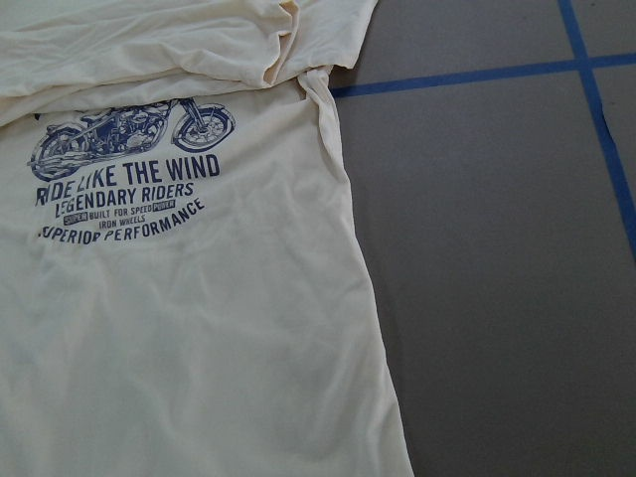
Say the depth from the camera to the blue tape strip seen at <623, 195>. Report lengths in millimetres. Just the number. 309
